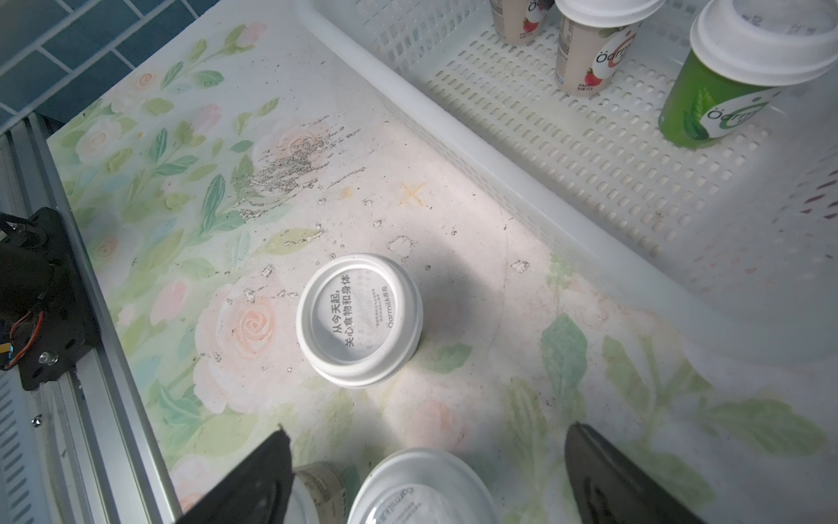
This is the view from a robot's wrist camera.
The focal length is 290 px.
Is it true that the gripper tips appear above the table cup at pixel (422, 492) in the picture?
Yes

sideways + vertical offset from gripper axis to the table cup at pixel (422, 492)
Left 0.1 centimeters, down 5.2 centimeters

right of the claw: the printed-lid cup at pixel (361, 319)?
No

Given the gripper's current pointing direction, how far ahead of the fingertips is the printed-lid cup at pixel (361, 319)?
7.4 centimeters

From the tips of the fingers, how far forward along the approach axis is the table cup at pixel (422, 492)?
1.3 centimeters

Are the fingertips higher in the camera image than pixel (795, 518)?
Yes

